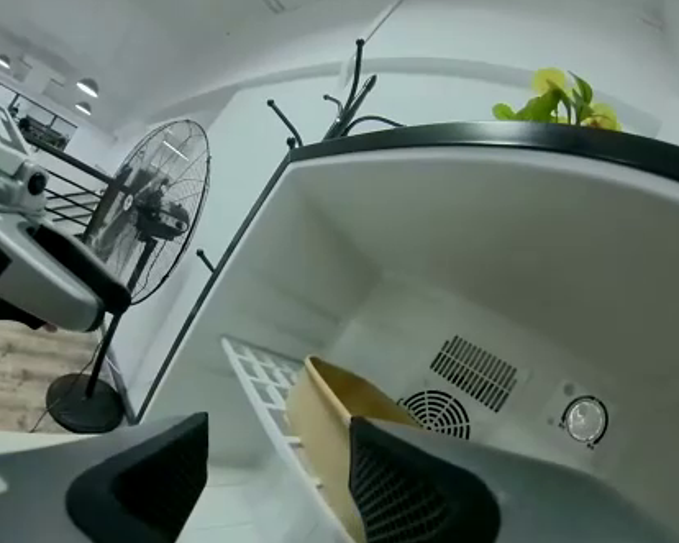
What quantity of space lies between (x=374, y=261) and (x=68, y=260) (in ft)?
1.079

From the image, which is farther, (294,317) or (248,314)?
(294,317)

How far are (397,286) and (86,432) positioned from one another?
1.374 m

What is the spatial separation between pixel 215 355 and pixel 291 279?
0.123 metres

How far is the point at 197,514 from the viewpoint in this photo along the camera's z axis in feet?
0.616

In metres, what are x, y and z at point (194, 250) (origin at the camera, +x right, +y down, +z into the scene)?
(-0.683, -0.116, 1.054)

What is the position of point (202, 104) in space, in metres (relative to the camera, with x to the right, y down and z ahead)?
(-1.225, -1.691, 1.970)

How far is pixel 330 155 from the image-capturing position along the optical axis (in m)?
0.200

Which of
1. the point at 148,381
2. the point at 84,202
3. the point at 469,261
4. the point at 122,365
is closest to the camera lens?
the point at 469,261

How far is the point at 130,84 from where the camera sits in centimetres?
242.8

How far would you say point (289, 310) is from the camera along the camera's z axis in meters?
0.290

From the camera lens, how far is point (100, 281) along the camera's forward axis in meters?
0.132

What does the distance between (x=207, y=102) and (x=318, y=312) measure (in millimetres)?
2589

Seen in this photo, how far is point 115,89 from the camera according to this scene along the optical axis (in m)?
2.438

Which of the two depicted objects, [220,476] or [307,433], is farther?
[220,476]

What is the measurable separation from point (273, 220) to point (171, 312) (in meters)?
1.044

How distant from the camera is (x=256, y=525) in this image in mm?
226

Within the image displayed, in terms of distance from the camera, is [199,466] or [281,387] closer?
[199,466]

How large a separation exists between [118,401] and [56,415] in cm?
35.9

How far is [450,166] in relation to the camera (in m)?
0.128

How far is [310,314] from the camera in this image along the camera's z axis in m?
0.314

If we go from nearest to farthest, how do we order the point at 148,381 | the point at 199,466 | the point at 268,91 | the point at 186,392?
the point at 199,466 → the point at 186,392 → the point at 148,381 → the point at 268,91

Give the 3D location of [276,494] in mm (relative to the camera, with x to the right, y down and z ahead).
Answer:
(-74, 328, 275)
